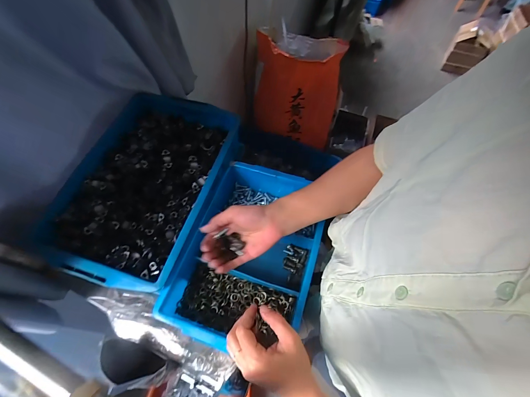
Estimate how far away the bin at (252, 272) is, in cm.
50.7
